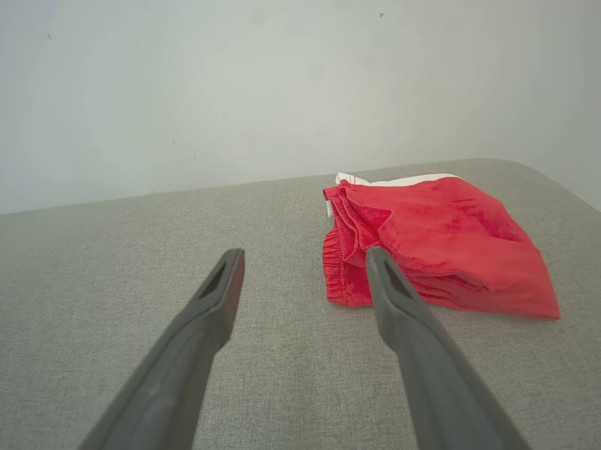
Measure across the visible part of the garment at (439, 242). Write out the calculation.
Actual span ≈ 15.7 cm
Endpoints: (327, 235), (537, 249)
Span in pixels = √((537 - 327)² + (249 - 235)²) = 210 px
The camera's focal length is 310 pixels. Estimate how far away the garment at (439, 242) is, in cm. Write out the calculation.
Depth = focal length × actual span / span in pixels = 310 × 15.7 / 210 = 23.2 cm
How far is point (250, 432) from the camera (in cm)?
17.5
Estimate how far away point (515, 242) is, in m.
0.230
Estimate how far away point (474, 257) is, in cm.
20.7
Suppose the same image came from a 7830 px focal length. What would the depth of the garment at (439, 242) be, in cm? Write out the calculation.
Depth = focal length × actual span / span in pixels = 7830 × 15.7 / 210 = 585.4 cm
